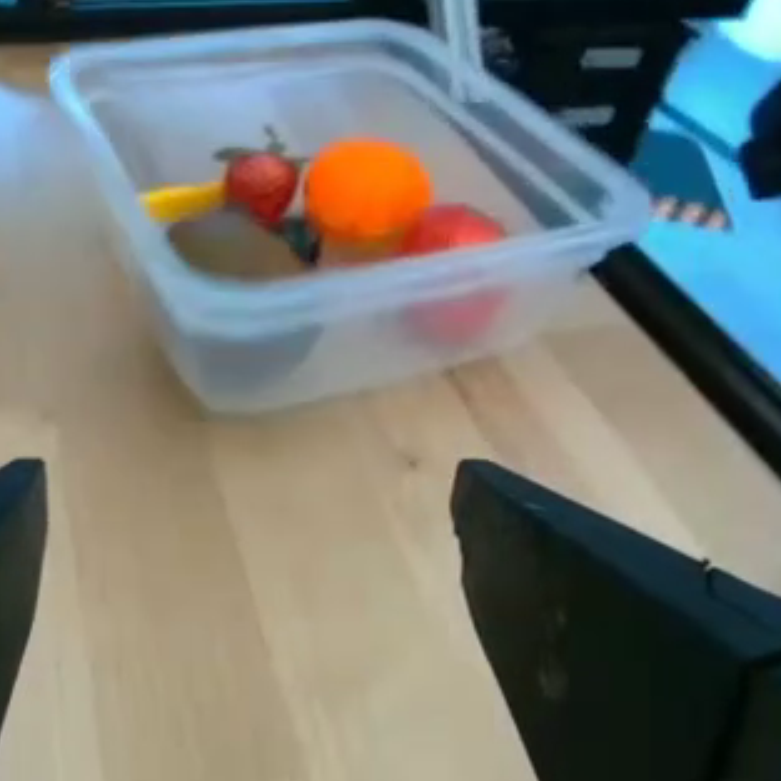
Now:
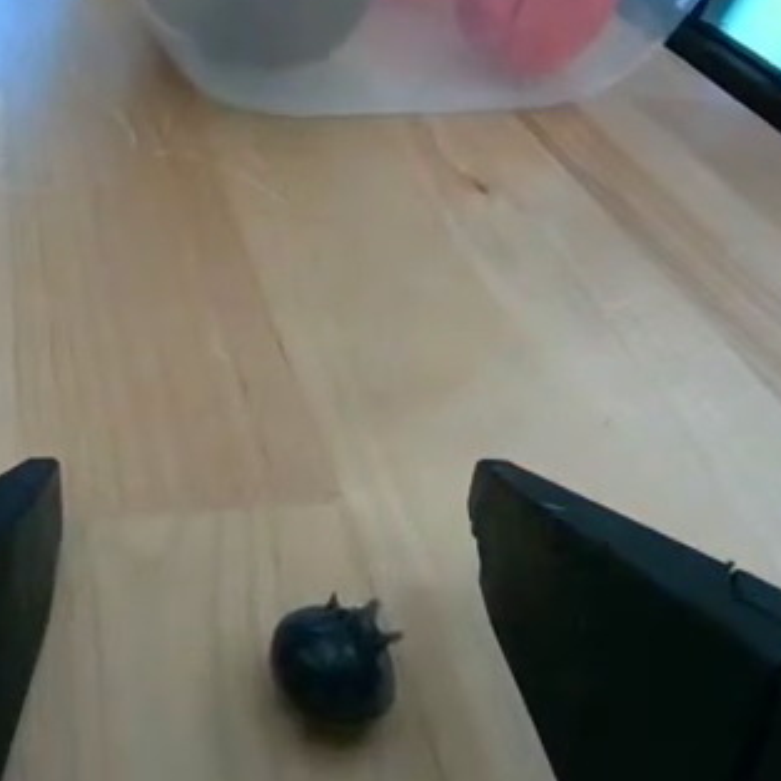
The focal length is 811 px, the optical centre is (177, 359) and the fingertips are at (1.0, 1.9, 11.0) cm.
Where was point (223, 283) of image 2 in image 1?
[223, 587]
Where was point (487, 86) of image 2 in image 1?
[420, 360]
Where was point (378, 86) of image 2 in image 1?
[334, 377]
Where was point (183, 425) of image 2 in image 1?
[203, 727]
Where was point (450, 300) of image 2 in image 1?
[386, 585]
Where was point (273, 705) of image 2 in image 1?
out of view
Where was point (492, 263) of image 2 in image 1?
[417, 541]
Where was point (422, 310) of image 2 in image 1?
[365, 598]
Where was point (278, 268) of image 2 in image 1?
[259, 564]
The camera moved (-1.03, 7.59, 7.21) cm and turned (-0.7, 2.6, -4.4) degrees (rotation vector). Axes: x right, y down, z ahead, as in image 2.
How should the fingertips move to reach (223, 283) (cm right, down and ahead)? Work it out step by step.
In image 1: (223, 587)
Lens distortion: small
With the camera's turn undone = (223, 587) rotated by (0.7, -2.6, 4.4) degrees = (169, 578)
Parallax in y = 578 - 283 = 295 px
Pixels from centre = 578 - 359 = 219 px
Depth = (focal length * move down - pixels from centre * move ahead) / parallax = (811 * 7.59 - 219 * 7.21) / 295 = (6155.49 - 1578.99) / 295 = 4576.5 / 295 = 15.5 cm
Right of the camera = (x - centre x) * depth / focal length = (223 - 177) * 15.5 / 811 = 0.9 cm
Down from the camera = (y - centre y) * depth / focal length = (283 - 359) * 15.5 / 811 = -1.5 cm
Offset = (right, down, depth) - fingertips = (0.9, -1.5, 15.5) - (1.0, 1.9, 11.0) = (-0.1, -3.4, 4.5) cm
Between the fingers? no
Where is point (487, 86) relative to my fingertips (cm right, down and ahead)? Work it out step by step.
In image 1: (420, 360)
Lens distortion: small
With the camera's turn undone = (420, 360) rotated by (0.7, -2.6, 4.4) degrees = (380, 367)
Parallax in y = 367 - 86 = 281 px
Pixels from centre = 367 - 359 = 8 px
Depth = (focal length * move down - pixels from centre * move ahead) / parallax = (811 * 7.59 - 8 * 7.21) / 281 = (6155.49 - 57.68) / 281 = 6097.81 / 281 = 21.7 cm
Right of the camera = (x - centre x) * depth / focal length = (487 - 177) * 21.7 / 811 = 8.3 cm
Down from the camera = (y - centre y) * depth / focal length = (86 - 359) * 21.7 / 811 = -7.3 cm
Offset = (right, down, depth) - fingertips = (8.3, -7.3, 21.7) - (1.0, 1.9, 11.0) = (7.3, -9.2, 10.7) cm
Between the fingers? no
